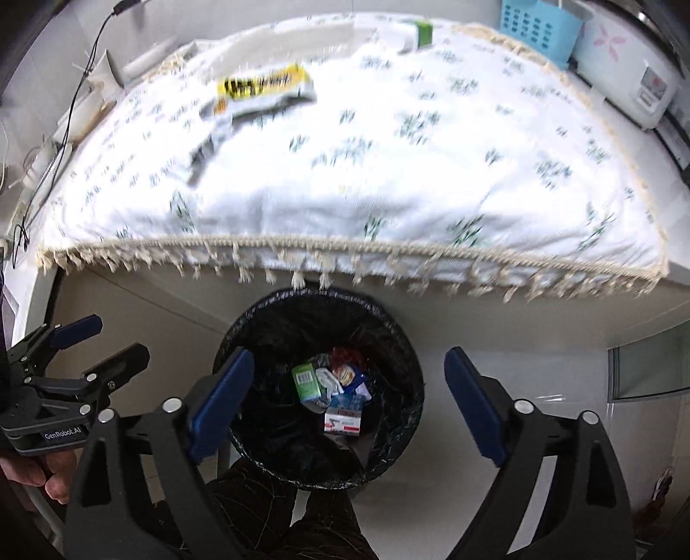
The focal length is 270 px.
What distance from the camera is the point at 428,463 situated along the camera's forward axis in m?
0.745

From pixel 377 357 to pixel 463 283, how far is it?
256 millimetres

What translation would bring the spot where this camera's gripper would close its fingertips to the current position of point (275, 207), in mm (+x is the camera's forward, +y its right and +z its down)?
(29, -49, -83)

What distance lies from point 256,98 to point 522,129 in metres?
0.237

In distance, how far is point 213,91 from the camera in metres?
0.233

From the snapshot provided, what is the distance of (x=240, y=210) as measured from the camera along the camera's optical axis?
0.161 m

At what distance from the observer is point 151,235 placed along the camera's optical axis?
19.1cm

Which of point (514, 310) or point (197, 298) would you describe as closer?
point (514, 310)

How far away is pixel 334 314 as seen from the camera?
0.393m

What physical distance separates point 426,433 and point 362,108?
0.931 metres

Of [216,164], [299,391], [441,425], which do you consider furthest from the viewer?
[441,425]

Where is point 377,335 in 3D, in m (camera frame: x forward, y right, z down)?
(0.377, 0.037, 0.079)

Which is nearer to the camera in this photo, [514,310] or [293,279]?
[293,279]

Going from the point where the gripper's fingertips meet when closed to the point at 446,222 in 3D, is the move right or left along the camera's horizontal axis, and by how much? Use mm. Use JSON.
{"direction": "right", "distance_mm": 55}

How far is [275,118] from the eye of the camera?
18.6 cm

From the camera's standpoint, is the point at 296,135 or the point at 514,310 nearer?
the point at 296,135

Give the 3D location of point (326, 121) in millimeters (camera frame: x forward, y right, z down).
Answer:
(177, -19, -122)

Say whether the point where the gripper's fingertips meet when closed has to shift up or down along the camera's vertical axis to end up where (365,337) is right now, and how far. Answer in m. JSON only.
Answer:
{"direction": "down", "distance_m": 0.056}

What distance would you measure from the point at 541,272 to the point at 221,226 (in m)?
0.249

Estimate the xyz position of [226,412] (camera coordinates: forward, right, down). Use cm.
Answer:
(8.0, -4.5, 4.8)

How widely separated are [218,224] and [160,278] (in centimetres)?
44.4

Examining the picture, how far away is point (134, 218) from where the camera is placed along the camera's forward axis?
17.8 cm

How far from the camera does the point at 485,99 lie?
0.183 metres

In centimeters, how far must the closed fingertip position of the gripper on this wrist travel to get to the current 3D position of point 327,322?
30.4

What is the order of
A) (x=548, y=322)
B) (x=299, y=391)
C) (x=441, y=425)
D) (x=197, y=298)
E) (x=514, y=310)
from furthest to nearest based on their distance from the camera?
(x=441, y=425) → (x=197, y=298) → (x=299, y=391) → (x=548, y=322) → (x=514, y=310)

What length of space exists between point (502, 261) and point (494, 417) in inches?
5.23

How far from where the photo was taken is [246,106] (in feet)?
0.587
